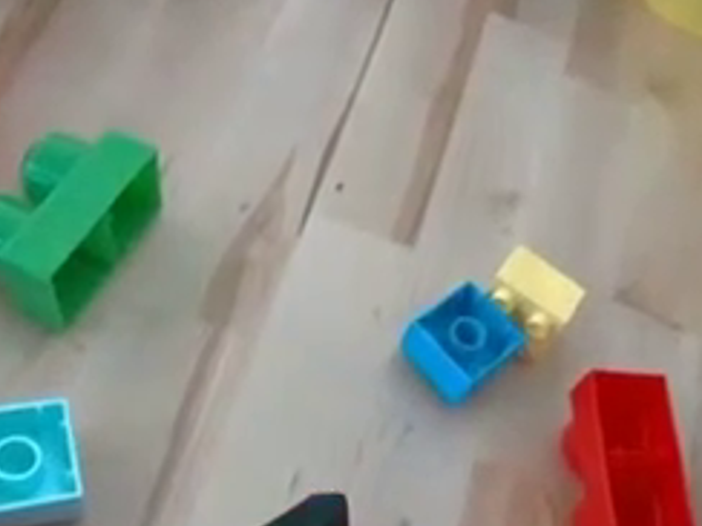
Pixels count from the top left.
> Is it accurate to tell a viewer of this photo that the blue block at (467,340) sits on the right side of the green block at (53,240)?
yes
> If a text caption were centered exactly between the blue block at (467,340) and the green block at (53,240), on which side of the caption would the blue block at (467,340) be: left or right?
right
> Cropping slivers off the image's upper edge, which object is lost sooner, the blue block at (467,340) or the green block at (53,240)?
the green block
